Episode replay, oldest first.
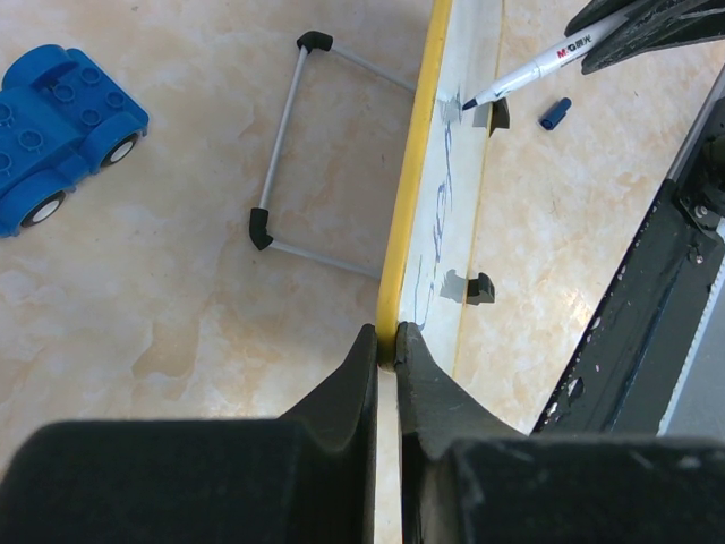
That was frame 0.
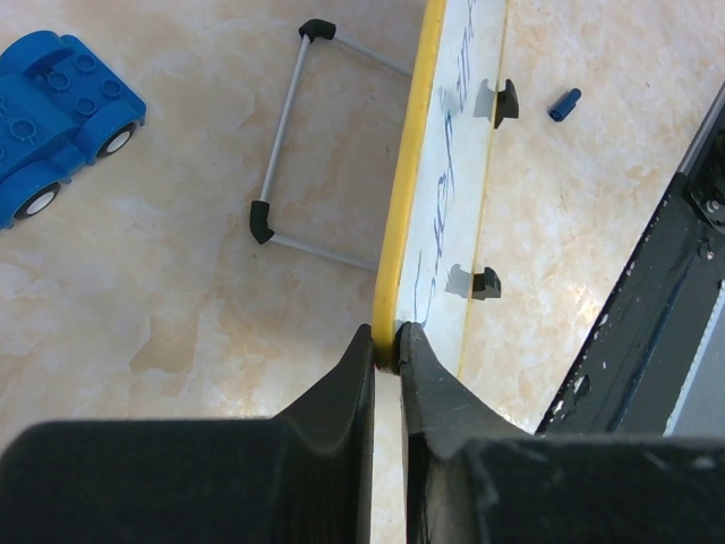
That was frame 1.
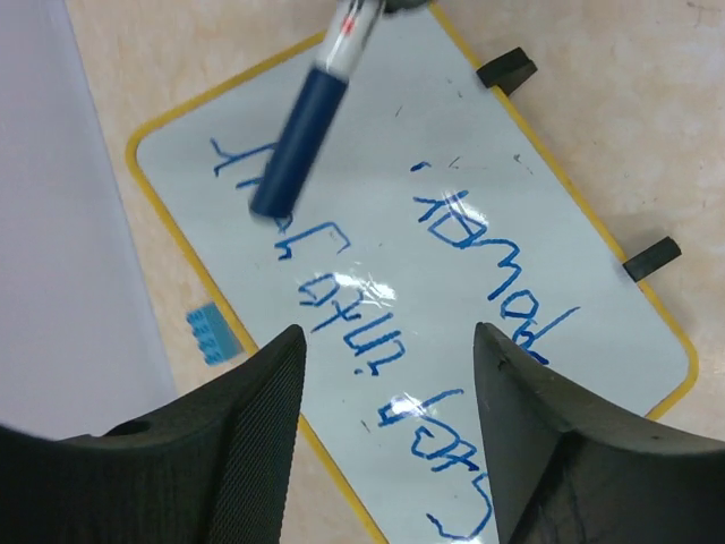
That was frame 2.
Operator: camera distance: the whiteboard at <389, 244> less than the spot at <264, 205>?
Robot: No.
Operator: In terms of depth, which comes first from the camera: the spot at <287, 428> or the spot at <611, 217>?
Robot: The spot at <287, 428>.
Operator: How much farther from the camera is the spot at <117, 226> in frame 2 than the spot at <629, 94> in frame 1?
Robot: 16.7 centimeters.
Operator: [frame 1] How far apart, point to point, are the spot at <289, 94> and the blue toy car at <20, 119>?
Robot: 14.7 centimeters.
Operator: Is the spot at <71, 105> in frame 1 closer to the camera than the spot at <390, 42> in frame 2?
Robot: Yes.
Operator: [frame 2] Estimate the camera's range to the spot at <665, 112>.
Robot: 27.4 centimeters.
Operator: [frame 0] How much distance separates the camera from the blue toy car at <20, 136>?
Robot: 22.7 centimeters.
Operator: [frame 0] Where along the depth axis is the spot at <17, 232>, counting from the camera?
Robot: 24.5 centimeters.
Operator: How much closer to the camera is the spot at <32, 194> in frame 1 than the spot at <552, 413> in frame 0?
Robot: 16.1 centimeters.
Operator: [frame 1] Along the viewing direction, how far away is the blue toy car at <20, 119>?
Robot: 22.3 centimeters.
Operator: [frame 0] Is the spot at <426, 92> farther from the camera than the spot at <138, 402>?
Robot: No.
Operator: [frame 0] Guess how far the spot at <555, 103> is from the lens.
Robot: 44.7 centimeters.
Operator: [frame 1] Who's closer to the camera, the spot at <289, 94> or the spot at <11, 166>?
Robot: The spot at <11, 166>.
